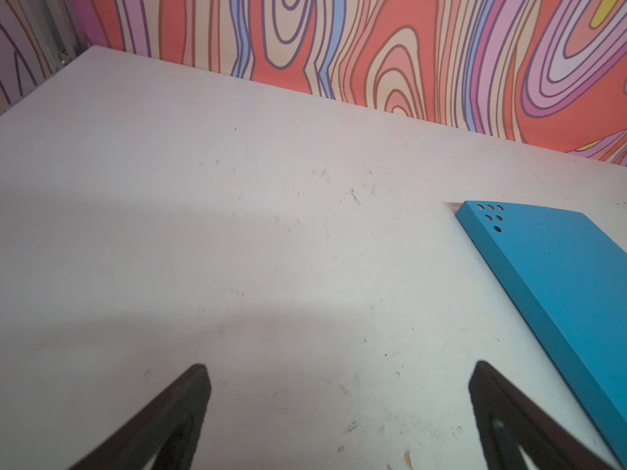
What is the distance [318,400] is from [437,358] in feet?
0.289

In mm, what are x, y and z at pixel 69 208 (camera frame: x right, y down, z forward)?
(-170, -17, 198)

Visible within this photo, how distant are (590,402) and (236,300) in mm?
257

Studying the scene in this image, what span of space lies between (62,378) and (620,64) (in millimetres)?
811

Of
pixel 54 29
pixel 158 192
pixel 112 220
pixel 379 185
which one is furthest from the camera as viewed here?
pixel 54 29

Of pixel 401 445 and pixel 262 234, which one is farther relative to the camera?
pixel 262 234

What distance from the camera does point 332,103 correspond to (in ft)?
1.311

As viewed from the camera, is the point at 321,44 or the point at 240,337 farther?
the point at 321,44

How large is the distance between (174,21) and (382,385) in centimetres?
47.7

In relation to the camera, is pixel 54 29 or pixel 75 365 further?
pixel 54 29

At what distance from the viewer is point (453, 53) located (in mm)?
404

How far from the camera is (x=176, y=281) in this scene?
7.06 inches

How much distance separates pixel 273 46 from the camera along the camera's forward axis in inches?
15.45

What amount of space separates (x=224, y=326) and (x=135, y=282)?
6.3cm

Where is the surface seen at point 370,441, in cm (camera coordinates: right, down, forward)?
(3.2, 10.5, 14.2)

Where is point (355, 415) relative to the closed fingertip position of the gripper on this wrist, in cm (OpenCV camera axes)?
(1.7, 4.6, 5.4)

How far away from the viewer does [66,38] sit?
354mm

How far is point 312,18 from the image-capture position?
0.369m

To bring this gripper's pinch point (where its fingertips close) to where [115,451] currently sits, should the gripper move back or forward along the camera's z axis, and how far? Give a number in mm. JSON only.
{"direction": "back", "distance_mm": 31}

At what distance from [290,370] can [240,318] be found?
43mm

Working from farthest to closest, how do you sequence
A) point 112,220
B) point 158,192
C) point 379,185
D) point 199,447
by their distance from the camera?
point 379,185
point 158,192
point 112,220
point 199,447

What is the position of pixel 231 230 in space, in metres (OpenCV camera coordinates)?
(-0.063, -0.004, 0.213)

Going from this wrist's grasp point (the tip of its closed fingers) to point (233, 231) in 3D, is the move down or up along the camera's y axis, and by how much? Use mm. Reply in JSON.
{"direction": "up", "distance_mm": 52}

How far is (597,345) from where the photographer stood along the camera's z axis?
190 mm

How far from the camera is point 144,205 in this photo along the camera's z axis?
8.33 inches

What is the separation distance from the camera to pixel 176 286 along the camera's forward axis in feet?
0.581

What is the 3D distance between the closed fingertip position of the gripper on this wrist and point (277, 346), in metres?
0.077
